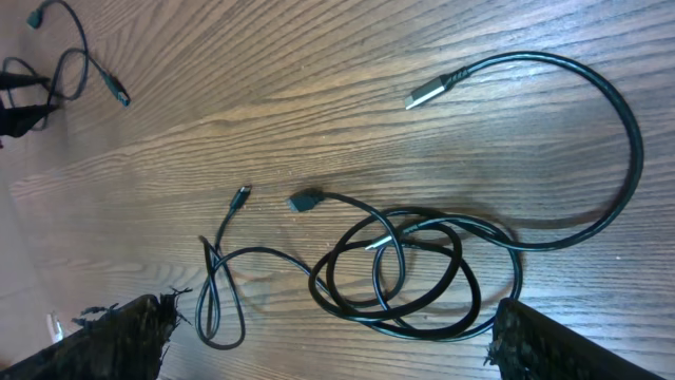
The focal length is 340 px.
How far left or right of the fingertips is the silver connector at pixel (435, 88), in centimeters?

6.2cm to the right, more or less.

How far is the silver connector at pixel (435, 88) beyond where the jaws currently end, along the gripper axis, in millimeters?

Something like 150mm.

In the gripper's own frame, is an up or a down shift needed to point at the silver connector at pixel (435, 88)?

You'd move up.

